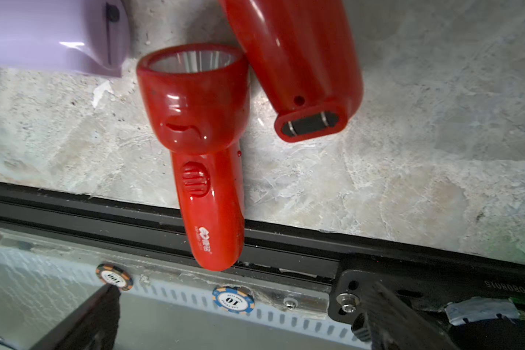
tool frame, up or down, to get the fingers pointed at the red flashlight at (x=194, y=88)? Up.
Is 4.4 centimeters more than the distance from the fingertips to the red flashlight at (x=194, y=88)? No.
